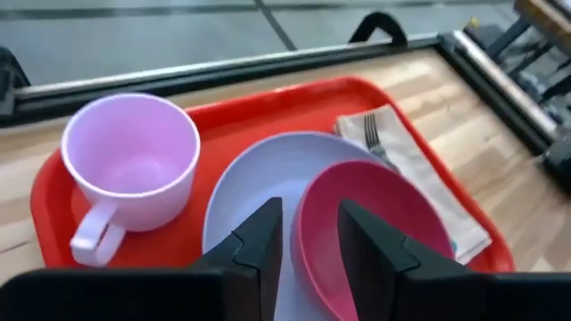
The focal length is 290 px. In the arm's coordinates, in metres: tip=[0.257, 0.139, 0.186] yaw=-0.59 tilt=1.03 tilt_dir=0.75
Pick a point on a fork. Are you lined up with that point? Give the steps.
Fork: pixel (371, 143)
Spot straight below the gripper: (221, 307)
Gap right in the picture ≈ 0.180 m
Gap up in the picture ≈ 0.223 m
Picture right, in the arm's axes = (cos(yaw), sin(yaw)) = (cos(-0.59), sin(-0.59)) = (0.831, -0.556)
Picture up, in the arm's axes = (-sin(yaw), cos(yaw)) = (0.556, 0.831)
Move = gap right × picture right + gap up × picture up = 0.180 × (0.831, -0.556) + 0.223 × (0.556, 0.831) = (0.274, 0.085) m
New position = tip + move = (0.257, 0.139) + (0.274, 0.085) = (0.531, 0.224) m
Distance to move = √(0.274² + 0.085²) = 0.287 m
Lined up (within 0.02 m)? 0.287 ≥ 0.02, so no
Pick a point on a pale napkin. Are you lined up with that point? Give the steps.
Pale napkin: pixel (468, 235)
Spot straight below the gripper: (221, 307)
Gap right in the picture ≈ 0.310 m
Gap up in the picture ≈ 0.102 m
Picture right, in the arm's axes = (cos(yaw), sin(yaw)) = (cos(-0.59), sin(-0.59)) = (0.831, -0.556)
Picture up, in the arm's axes = (-sin(yaw), cos(yaw)) = (0.556, 0.831)
Move = gap right × picture right + gap up × picture up = 0.310 × (0.831, -0.556) + 0.102 × (0.556, 0.831) = (0.314, -0.088) m
New position = tip + move = (0.257, 0.139) + (0.314, -0.088) = (0.571, 0.051) m
Distance to move = √(0.314² + (-0.088)²) = 0.326 m
Lined up (within 0.02 m)? 0.326 ≥ 0.02, so no
